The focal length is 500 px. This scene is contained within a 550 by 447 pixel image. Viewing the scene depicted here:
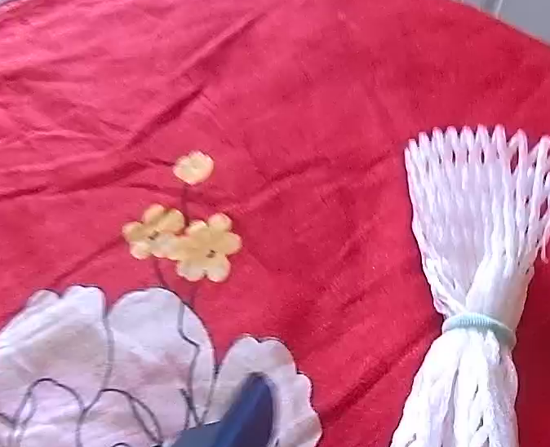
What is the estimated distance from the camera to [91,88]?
0.848 ft

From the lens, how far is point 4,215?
0.667 ft

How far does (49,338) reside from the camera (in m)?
0.17

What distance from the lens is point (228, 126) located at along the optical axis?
23.1 cm

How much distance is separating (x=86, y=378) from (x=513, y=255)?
0.486 feet

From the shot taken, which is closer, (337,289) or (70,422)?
(70,422)

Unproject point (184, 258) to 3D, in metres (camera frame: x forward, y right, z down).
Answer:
(0.186, -0.034, 0.012)

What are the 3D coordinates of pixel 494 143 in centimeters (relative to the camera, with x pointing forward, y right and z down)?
(16.7, 7.8, -3.0)

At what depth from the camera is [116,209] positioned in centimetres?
20.3

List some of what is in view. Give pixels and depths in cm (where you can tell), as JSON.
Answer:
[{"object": "white foam fruit net", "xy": [472, 367]}, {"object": "red flowered tablecloth", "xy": [180, 90], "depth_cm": 25.0}]

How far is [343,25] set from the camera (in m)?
0.28

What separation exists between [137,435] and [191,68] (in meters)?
0.19

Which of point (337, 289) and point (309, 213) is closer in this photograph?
point (337, 289)

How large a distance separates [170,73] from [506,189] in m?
0.18

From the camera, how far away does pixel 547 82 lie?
0.24 metres

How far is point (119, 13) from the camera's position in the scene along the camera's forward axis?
0.31m

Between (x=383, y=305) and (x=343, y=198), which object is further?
(x=343, y=198)

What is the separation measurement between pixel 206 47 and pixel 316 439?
0.714 ft
